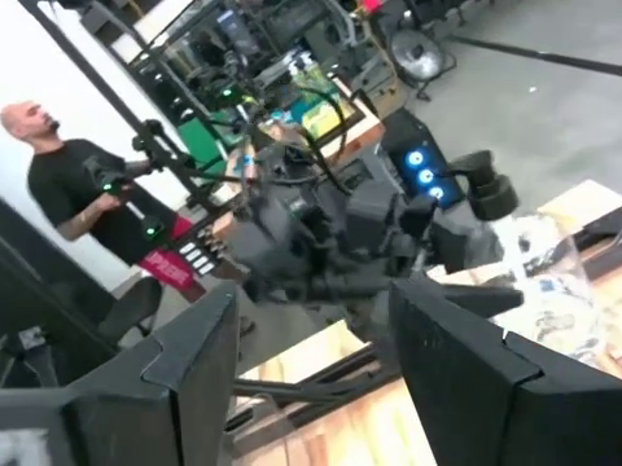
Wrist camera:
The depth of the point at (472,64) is 365.1 cm.
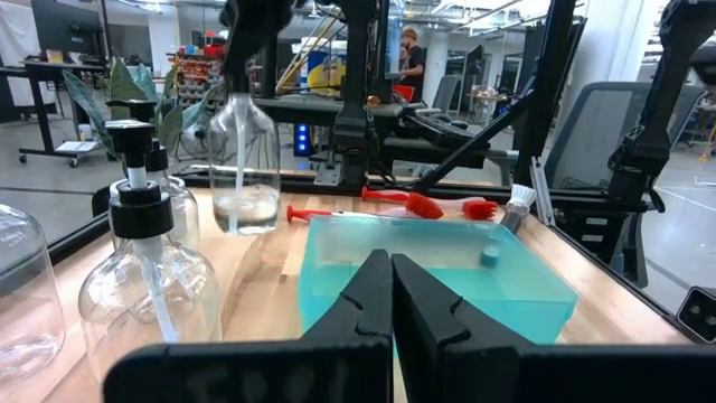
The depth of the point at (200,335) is 22.0 cm.
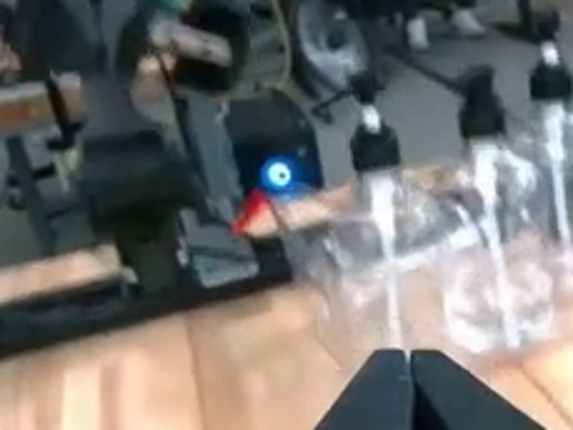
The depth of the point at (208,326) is 66.9 cm.
